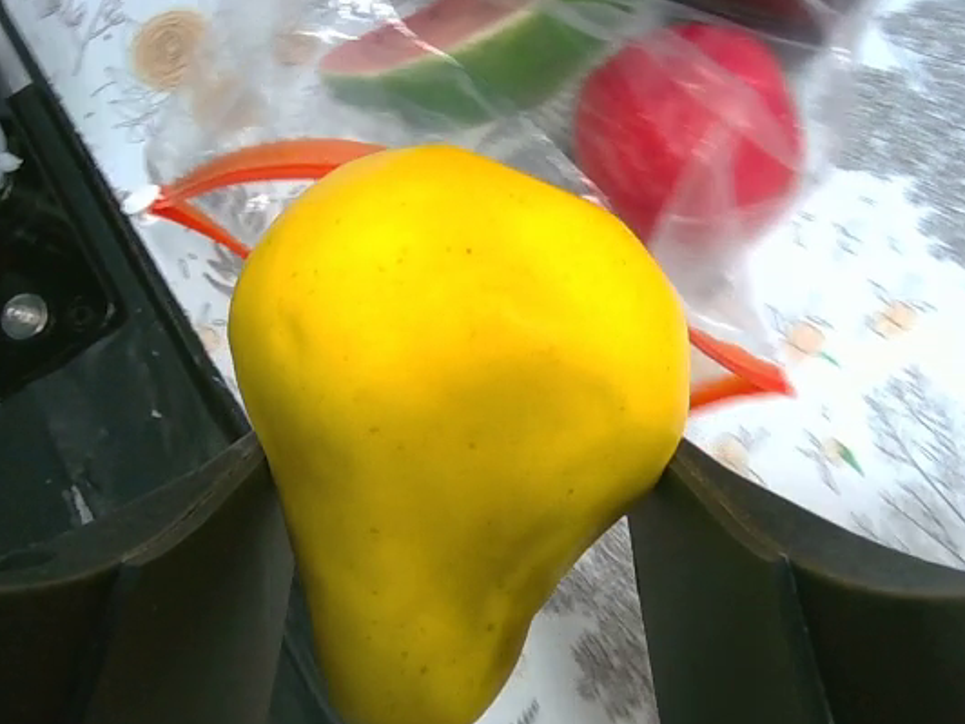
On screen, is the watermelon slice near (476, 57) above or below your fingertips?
Above.
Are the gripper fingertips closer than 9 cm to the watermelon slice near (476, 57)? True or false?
False.
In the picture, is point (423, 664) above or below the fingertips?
Below.
